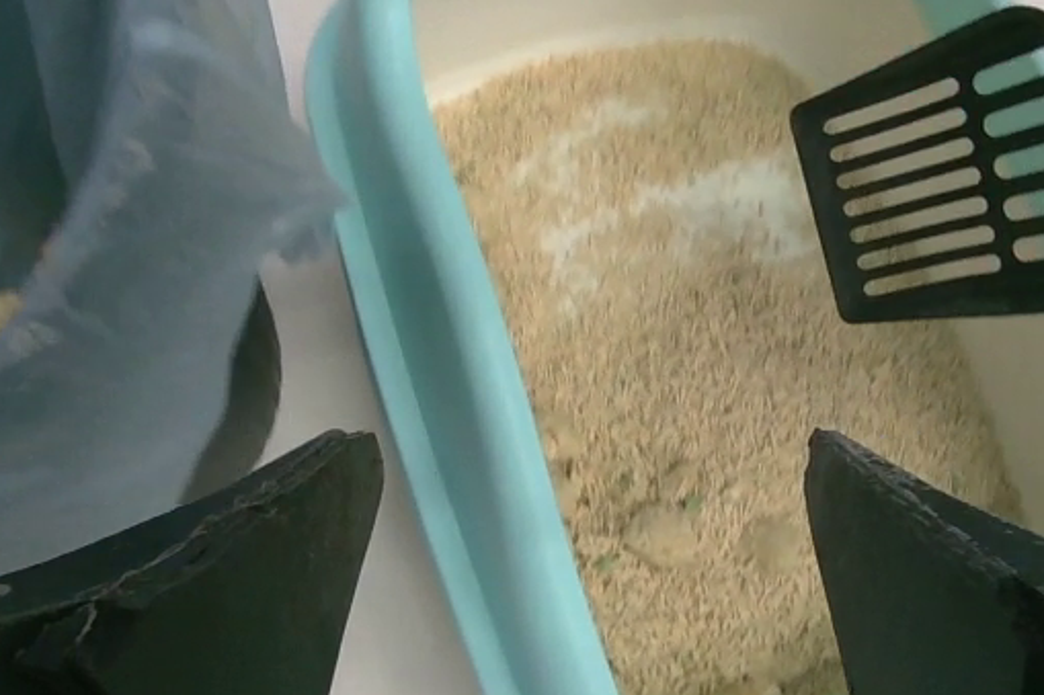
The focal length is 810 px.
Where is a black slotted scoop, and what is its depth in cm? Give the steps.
Position in the image: (969, 165)
Endpoints: (1012, 7), (1027, 312)
Apparent span = √((1027 - 1012)² + (312 - 7)²) = 305 px
Physical span ≈ 10.2 cm
Distance from the camera = focal length · physical span / apparent span = 810 · 10.2 / 305 = 27.1 cm
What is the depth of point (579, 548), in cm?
36.6
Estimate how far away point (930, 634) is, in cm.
9.3
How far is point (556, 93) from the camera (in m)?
0.463
